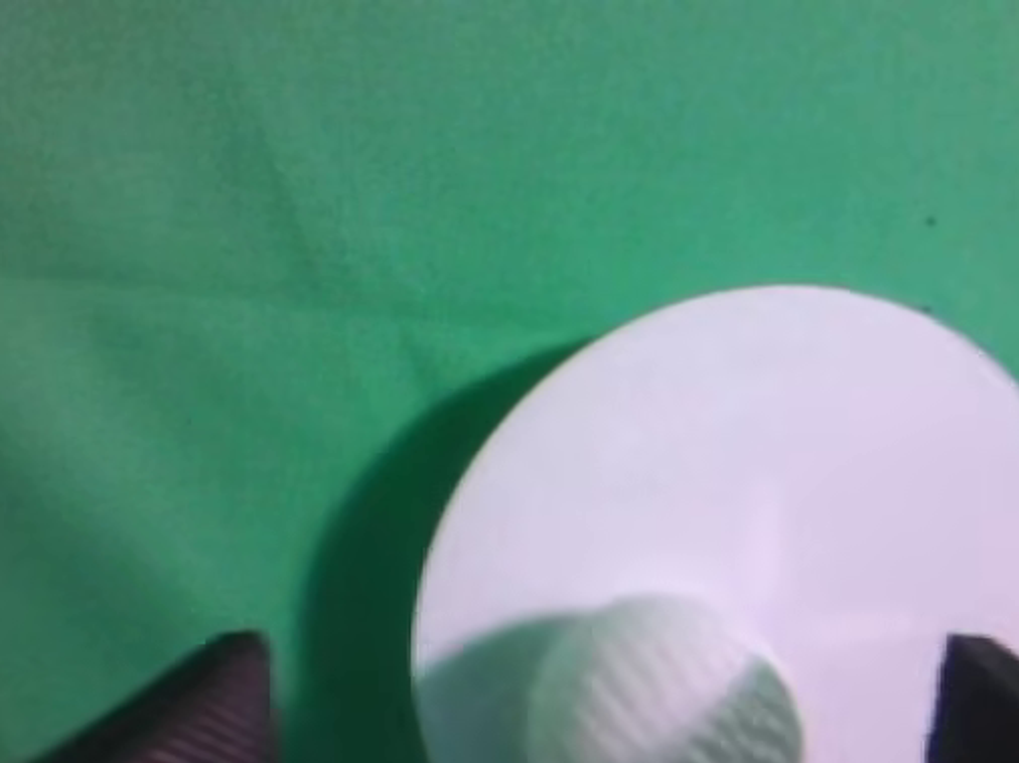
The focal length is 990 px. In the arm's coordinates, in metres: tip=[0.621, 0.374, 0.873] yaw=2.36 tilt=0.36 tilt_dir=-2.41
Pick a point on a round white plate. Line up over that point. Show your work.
Round white plate: at (834, 464)
Where the gripper would land: (601, 636)
Error right in the image ≈ 0.040 m
Error up in the image ≈ 0.030 m
Image right, in the arm's axes = (cos(yaw), sin(yaw)) = (cos(2.36), sin(2.36)) = (-0.710, 0.704)
Image up, in the arm's axes = (-sin(yaw), cos(yaw)) = (-0.704, -0.710)
Move = error right × image right + error up × image up = 0.040 × (-0.710, 0.704) + 0.030 × (-0.704, -0.710) = (-0.050, 0.007) m
Goal = tip + move = (0.621, 0.374) + (-0.050, 0.007) = (0.571, 0.381) m
Distance to move = √((-0.050)² + 0.007²) = 0.050 m
Lined up before the move (within 0.02 m)? 0.050 ≥ 0.02, so no
